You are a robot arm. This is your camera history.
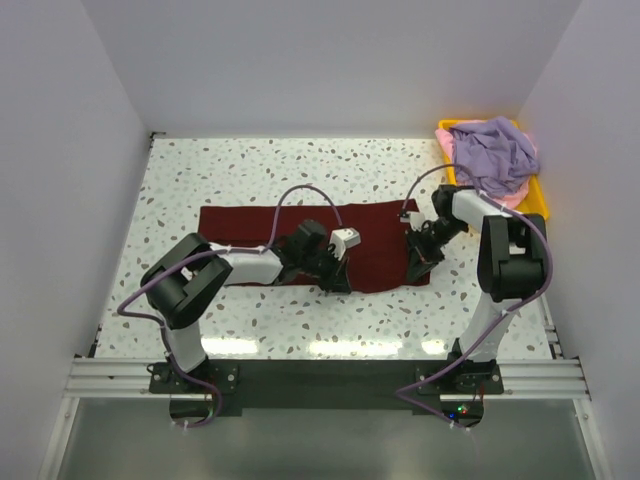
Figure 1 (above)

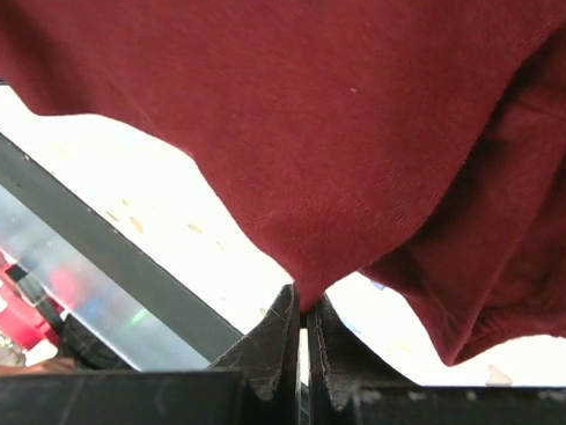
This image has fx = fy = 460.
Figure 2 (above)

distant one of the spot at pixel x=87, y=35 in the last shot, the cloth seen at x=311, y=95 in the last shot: The spot at pixel x=87, y=35 in the last shot.
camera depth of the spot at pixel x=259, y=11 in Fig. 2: 112 mm.
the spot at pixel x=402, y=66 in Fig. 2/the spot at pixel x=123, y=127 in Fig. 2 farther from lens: The spot at pixel x=123, y=127 in Fig. 2.
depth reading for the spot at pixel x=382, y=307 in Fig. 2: 189 mm.
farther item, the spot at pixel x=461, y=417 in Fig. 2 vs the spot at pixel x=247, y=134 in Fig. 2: The spot at pixel x=247, y=134 in Fig. 2.
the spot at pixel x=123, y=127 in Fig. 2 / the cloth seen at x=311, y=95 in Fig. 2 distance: 143 mm.
